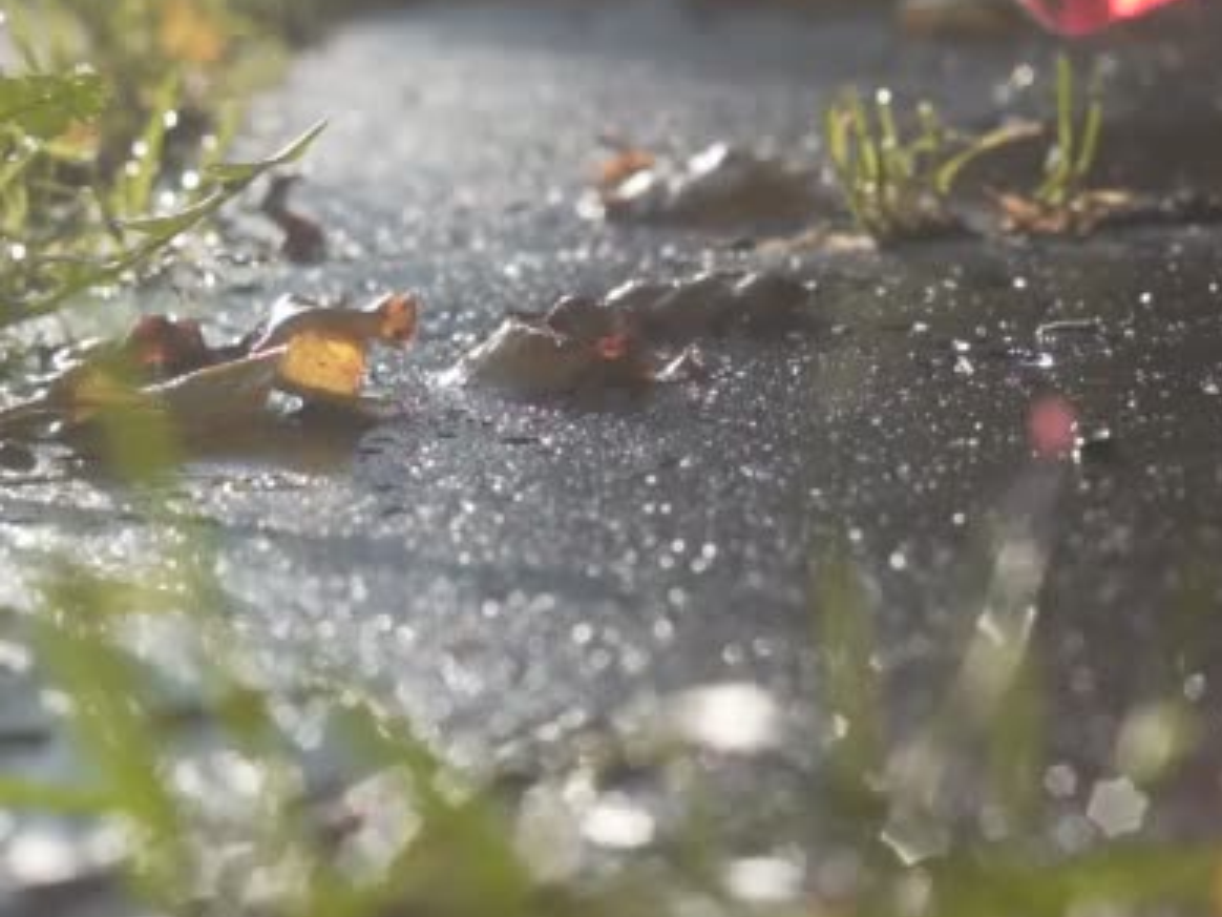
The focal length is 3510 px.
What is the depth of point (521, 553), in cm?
54.4
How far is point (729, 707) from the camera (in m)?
0.485
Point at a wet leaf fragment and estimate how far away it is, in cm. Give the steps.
Position in the image: (628, 335)
Edge pixels: (445, 379), (807, 291)
Apparent size = sqrt((807 - 445)^2 + (379 - 291)^2) = 373 px
Real size: about 7.0 cm
Distance from the camera = focal length * real size / apparent size = 3510 * 7.0 / 373 = 65.9 cm
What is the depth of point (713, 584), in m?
0.526
